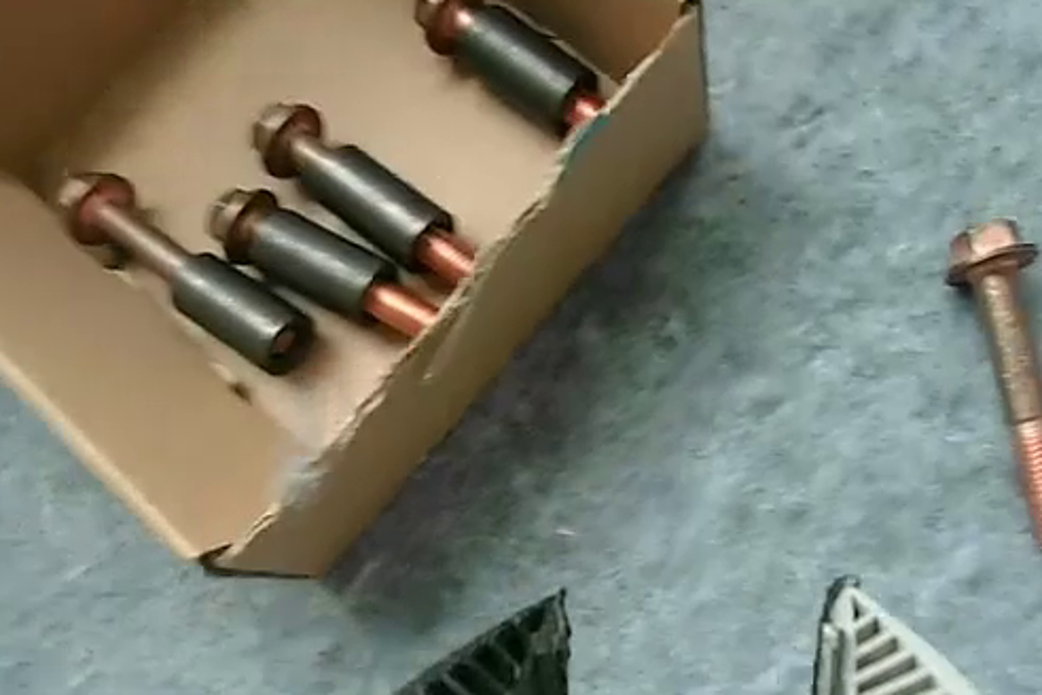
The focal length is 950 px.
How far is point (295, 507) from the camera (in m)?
0.195
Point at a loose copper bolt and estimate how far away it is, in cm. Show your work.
Position in the image: (1017, 386)
Edges: (985, 223), (1034, 535)
Size in pixels = √((1034 − 985)² + (535 − 223)²) = 316 px
Real size ≈ 7.0 cm
Depth = focal length × real size ÷ size in pixels = 950 × 7.0 ÷ 316 = 21.0 cm
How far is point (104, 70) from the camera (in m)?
0.268
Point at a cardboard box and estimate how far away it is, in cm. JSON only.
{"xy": [460, 352], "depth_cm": 21.1}
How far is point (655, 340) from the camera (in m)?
0.235
